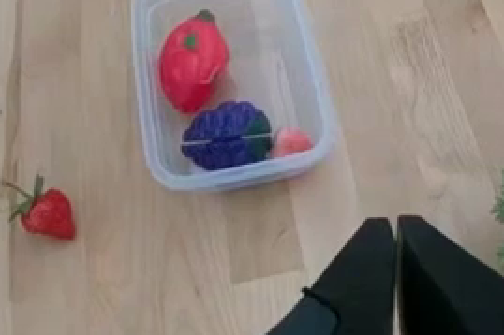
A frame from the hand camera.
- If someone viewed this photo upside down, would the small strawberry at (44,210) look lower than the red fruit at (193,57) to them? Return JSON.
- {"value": "no"}
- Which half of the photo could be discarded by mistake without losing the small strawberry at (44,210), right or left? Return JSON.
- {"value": "right"}
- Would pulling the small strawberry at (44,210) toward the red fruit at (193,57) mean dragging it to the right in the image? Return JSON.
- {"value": "yes"}
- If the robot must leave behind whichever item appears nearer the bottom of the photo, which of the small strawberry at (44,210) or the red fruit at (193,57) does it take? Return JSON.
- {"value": "the red fruit"}
